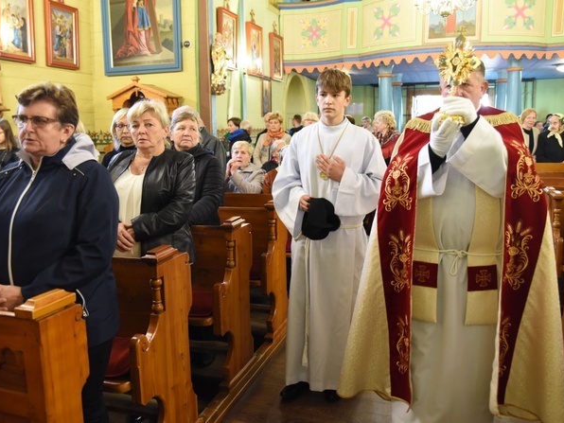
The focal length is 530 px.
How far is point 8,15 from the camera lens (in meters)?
7.18

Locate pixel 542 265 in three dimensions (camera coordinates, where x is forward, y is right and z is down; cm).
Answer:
(217, 107, 22)

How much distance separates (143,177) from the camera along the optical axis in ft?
8.90

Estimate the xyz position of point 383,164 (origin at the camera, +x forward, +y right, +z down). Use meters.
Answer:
(2.97, 0.57, -0.27)

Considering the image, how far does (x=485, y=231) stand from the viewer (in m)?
2.18

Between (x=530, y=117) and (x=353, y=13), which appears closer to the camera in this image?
(x=530, y=117)

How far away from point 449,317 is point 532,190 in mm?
617

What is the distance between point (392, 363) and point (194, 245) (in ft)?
4.66

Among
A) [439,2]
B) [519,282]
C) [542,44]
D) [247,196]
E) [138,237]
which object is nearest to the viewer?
[519,282]

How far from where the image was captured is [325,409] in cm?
297

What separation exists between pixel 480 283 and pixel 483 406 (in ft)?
1.78

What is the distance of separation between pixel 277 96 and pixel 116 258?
439 inches

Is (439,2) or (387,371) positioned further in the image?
(439,2)

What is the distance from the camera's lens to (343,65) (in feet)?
43.9

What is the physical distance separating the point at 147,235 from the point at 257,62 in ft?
31.0

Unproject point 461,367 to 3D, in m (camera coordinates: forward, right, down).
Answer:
(2.24, 0.76, 0.66)

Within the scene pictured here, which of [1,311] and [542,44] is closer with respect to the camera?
[1,311]

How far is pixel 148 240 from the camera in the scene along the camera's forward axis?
8.85 feet

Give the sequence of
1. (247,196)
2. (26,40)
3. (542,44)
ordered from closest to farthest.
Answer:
(247,196) → (26,40) → (542,44)

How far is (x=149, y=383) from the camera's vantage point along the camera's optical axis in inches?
87.1

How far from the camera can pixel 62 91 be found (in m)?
1.98

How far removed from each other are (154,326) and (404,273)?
3.60 feet

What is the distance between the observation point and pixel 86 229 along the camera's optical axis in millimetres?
1908
